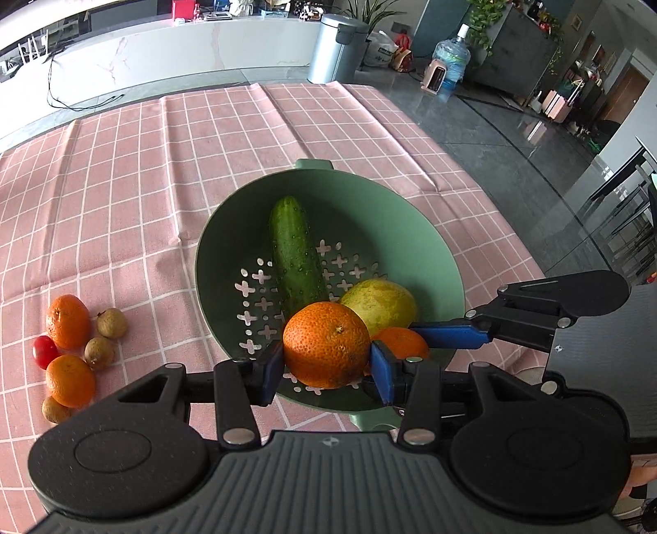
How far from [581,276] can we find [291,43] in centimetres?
182.5

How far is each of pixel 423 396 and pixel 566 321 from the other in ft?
0.305

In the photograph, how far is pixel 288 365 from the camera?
13.7cm

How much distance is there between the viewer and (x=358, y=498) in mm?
43

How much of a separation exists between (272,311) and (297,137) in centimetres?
26.5

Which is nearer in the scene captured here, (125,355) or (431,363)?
(431,363)

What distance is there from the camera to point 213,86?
1209mm

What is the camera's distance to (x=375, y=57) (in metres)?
1.695

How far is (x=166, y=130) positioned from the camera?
35.9cm

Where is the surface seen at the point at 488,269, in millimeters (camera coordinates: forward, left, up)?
(358, -205, 7)

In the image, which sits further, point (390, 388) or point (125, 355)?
point (125, 355)

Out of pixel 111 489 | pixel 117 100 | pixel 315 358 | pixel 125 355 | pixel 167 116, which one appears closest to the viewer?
pixel 111 489

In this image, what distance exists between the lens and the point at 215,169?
0.339 m

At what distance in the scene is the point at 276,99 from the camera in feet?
1.511

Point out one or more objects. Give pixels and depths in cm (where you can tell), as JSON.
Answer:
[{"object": "yellow-green fruit", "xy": [377, 304], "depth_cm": 21.8}, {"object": "cherry tomato", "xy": [44, 351]}, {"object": "green colander", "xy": [369, 206], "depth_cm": 27.3}, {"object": "cucumber", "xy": [295, 255], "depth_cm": 23.0}, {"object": "large orange", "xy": [326, 345], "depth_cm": 13.2}]

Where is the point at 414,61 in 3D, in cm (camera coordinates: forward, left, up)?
(191.6, -66.2, 167.4)

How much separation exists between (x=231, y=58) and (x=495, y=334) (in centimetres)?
175.7

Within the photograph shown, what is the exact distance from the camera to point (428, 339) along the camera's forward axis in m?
0.182
